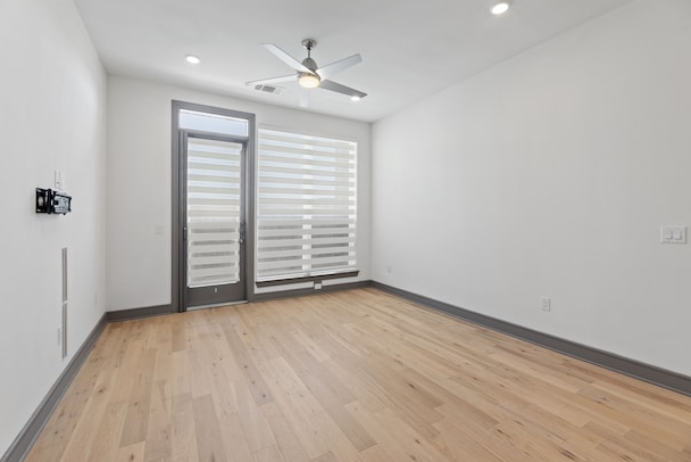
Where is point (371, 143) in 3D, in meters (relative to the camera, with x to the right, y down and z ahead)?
(0.48, -1.61, 5.55)

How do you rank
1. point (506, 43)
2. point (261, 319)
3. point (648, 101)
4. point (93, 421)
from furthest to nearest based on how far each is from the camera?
point (261, 319), point (506, 43), point (648, 101), point (93, 421)

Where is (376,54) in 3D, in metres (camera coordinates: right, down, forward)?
(0.34, -1.88, 3.17)

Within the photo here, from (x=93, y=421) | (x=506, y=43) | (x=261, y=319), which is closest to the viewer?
(x=93, y=421)

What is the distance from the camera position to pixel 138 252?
12.5ft

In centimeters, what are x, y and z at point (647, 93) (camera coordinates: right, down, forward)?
(237, -107, 232)

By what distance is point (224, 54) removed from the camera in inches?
125

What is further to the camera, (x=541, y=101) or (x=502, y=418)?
(x=541, y=101)

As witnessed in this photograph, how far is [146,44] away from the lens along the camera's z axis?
3027 millimetres

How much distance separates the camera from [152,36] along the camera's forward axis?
9.48 feet

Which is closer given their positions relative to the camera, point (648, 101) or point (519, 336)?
point (648, 101)

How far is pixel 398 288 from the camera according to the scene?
4908 millimetres

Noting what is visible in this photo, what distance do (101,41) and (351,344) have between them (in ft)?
12.8

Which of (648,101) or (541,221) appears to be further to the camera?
(541,221)

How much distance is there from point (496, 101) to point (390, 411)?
3338 millimetres

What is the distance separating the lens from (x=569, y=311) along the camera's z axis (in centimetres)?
279

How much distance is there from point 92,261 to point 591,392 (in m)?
4.55

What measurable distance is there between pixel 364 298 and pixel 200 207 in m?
2.78

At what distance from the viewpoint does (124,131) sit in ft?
12.2

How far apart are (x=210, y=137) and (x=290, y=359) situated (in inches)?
127

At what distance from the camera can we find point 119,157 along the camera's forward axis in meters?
3.71

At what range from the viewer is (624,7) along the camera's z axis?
2405 mm

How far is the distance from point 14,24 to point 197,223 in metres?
2.83
